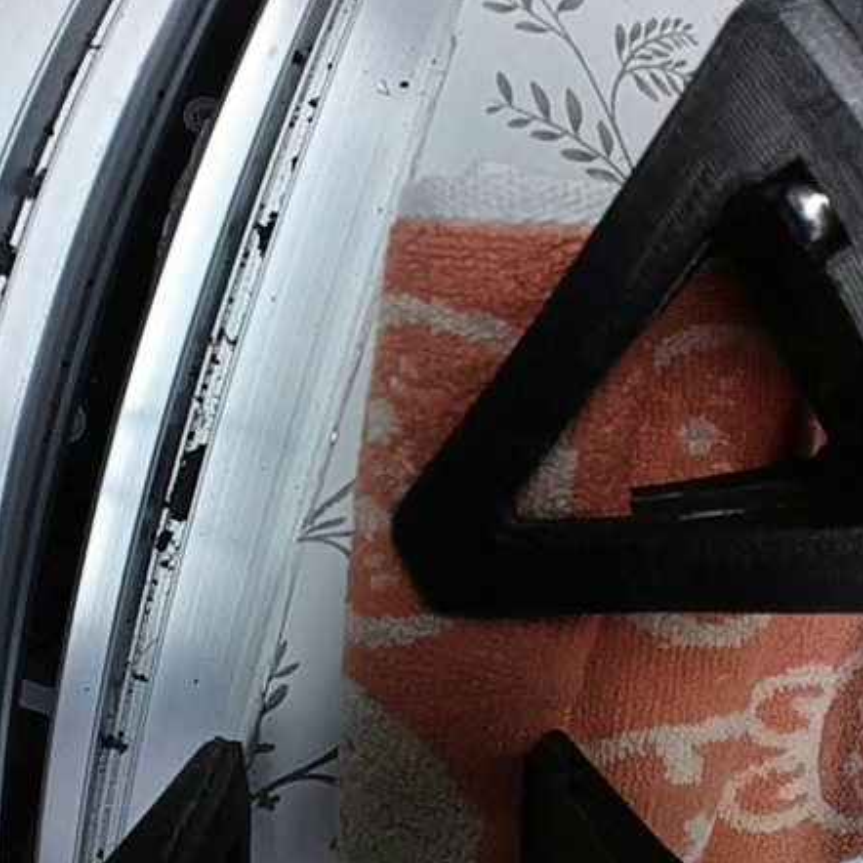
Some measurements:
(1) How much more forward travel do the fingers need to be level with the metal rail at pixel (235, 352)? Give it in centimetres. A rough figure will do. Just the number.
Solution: 5
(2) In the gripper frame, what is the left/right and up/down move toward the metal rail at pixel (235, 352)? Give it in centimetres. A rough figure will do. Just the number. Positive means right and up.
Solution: -3, 5
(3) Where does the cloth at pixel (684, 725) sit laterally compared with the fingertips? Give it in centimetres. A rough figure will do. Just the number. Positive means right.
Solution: 5
